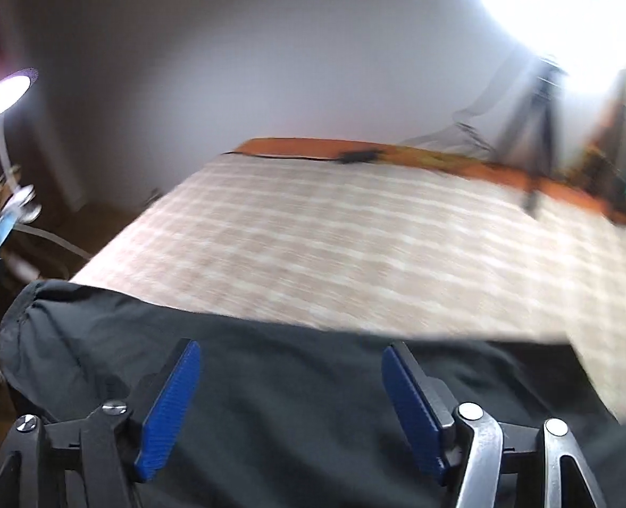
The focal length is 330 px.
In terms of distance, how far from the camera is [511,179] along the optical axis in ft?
1.367

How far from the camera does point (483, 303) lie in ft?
0.899

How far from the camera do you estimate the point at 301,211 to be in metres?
0.413

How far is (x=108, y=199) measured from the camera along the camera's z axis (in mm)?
1189

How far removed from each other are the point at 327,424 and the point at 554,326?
22.4 cm

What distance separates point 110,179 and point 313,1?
3.429 feet

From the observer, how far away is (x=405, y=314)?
0.279 meters

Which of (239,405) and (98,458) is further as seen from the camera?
(239,405)

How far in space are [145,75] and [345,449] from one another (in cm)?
82.4

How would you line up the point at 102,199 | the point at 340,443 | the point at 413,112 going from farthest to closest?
1. the point at 102,199
2. the point at 413,112
3. the point at 340,443

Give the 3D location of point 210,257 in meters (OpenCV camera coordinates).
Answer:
(-0.119, 0.004, 0.373)

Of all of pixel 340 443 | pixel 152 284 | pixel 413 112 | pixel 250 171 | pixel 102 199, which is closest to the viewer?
pixel 340 443

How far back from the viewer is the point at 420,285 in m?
0.300

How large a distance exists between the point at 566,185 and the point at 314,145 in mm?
437

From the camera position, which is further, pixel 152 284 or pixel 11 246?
pixel 11 246

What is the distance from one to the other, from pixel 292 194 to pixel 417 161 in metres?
0.197

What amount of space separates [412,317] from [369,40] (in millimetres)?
374

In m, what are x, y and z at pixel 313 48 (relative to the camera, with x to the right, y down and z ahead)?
(0.005, -0.317, 0.439)

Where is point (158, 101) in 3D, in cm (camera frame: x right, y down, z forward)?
(-36.7, -37.2, 67.3)

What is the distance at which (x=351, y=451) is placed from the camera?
189 mm

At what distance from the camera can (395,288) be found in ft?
0.986

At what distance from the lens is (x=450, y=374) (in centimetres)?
22.4
